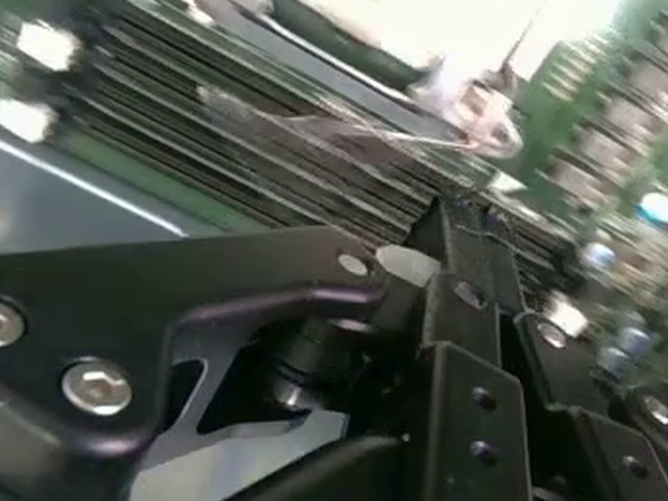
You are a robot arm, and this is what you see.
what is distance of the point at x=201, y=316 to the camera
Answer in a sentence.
I'd say 8.8 cm.

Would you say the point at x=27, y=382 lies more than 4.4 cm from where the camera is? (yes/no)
yes

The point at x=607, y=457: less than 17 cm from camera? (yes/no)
yes

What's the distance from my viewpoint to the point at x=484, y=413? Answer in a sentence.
The depth is 8.8 cm.

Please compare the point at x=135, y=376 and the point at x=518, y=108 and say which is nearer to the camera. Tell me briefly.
Looks like the point at x=135, y=376.

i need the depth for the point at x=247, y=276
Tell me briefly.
Around 9.8 cm.

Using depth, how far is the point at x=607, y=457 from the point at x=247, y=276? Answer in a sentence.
My estimate is 5.0 cm.

